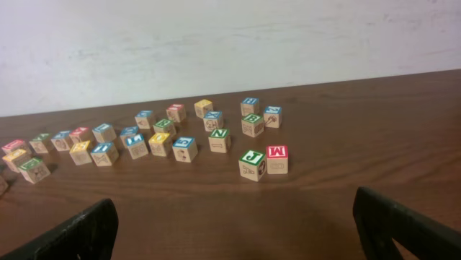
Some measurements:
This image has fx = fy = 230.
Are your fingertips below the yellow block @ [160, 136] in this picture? yes
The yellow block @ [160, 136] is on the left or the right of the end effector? left
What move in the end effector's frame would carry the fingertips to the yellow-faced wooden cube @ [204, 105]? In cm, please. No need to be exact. 5 cm to the left, 9 cm down, 41 cm forward
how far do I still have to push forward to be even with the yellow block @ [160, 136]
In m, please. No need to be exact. about 0.30 m
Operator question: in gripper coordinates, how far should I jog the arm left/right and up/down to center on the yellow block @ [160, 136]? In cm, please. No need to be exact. 12 cm to the left, 11 cm down
